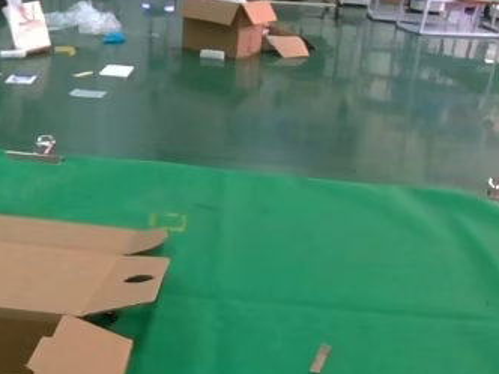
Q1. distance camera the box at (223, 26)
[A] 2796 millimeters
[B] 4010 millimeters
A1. B

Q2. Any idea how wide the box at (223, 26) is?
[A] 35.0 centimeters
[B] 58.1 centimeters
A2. A

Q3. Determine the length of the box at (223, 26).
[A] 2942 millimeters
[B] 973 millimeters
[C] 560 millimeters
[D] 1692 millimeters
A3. C

